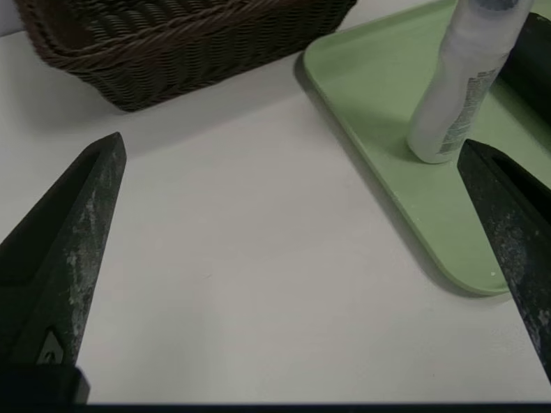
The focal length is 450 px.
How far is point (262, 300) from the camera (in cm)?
30.4
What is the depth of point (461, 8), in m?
0.26
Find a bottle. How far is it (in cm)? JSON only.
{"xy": [469, 65], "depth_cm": 26.8}
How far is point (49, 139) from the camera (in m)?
0.39
